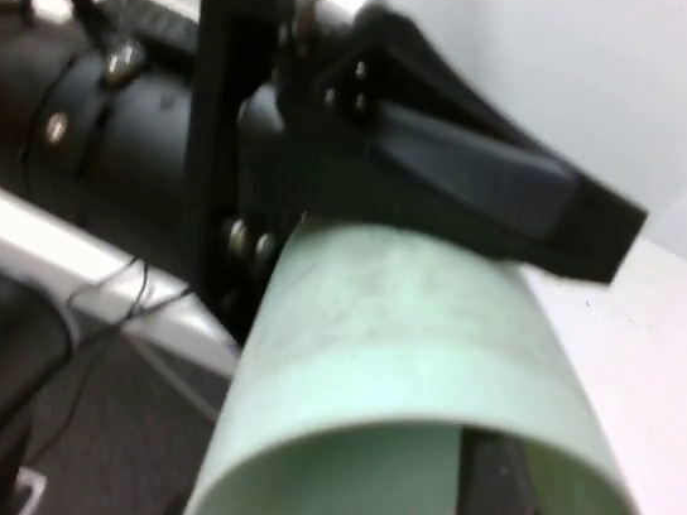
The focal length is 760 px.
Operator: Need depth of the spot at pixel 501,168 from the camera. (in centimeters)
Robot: 14.6 centimeters, roughly.
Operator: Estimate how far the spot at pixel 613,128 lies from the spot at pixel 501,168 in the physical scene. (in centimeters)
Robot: I'd say 82.9 centimeters.
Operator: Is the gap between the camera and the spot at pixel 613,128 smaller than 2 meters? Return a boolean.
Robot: True
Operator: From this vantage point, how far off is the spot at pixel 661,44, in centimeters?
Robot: I'd say 85.0 centimeters.
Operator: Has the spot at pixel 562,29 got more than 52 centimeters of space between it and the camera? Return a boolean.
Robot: True
